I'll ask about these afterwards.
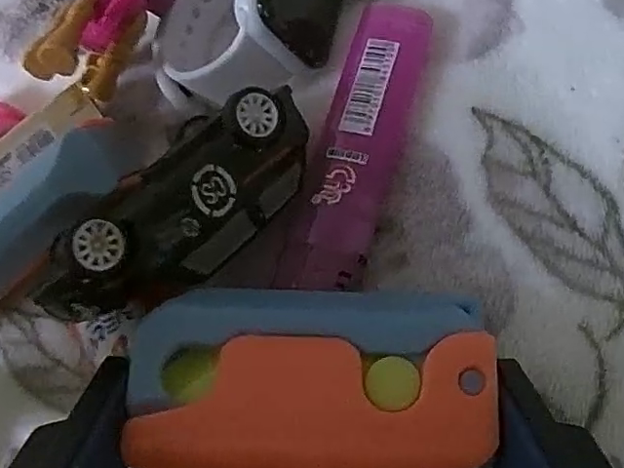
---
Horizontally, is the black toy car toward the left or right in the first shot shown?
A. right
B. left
B

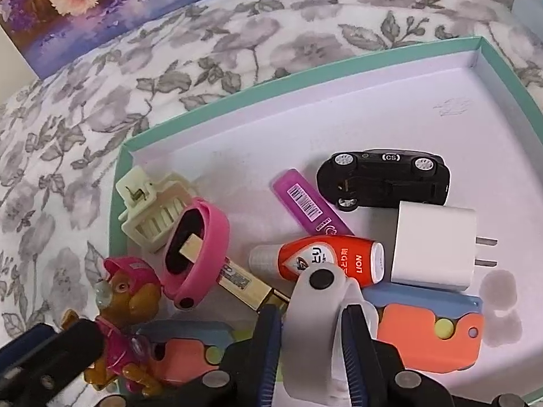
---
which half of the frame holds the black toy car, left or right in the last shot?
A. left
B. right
B

